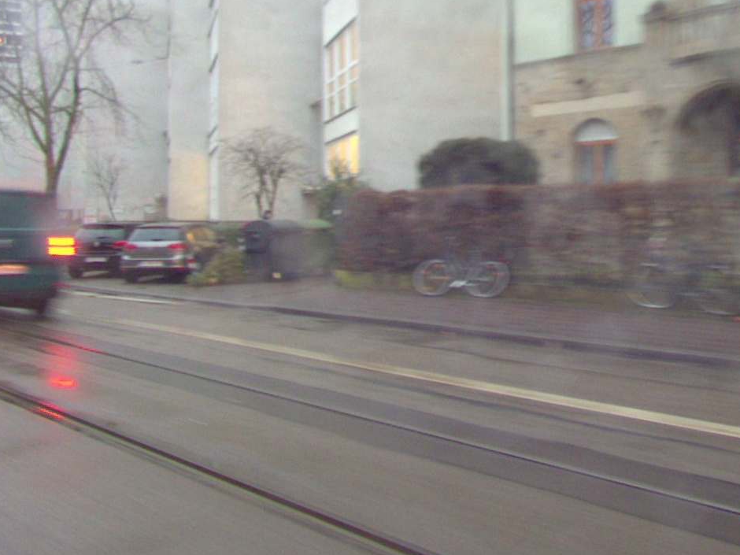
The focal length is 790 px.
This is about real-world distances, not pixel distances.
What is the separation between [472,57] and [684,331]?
60.8ft

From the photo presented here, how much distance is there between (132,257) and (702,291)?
13706 mm

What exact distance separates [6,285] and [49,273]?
0.59 m

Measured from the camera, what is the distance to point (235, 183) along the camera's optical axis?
31.7 meters

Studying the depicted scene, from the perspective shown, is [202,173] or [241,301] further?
[202,173]

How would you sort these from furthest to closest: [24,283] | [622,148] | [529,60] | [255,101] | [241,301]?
1. [255,101]
2. [529,60]
3. [622,148]
4. [241,301]
5. [24,283]

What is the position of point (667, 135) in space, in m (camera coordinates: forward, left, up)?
(15.03, -5.99, 2.74)

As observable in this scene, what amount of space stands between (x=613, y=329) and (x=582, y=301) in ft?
7.50

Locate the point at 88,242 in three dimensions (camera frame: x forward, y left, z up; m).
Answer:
(11.88, 3.96, 0.52)

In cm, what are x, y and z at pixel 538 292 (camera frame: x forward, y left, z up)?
(1276, -277, -24)

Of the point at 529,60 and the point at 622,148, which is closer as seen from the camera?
the point at 622,148

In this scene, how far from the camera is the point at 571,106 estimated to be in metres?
19.0

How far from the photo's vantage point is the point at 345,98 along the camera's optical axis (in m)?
27.4

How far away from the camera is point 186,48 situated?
36137 millimetres

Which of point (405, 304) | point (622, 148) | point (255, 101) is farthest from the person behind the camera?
point (255, 101)

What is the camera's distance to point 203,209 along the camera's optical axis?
3687cm

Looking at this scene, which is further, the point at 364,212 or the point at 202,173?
the point at 202,173

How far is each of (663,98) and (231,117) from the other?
20.1m

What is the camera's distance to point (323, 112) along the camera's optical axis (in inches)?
1208

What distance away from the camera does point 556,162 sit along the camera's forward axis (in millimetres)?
19447

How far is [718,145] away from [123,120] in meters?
34.3

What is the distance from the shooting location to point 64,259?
37.8ft

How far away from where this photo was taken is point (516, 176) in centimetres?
1536
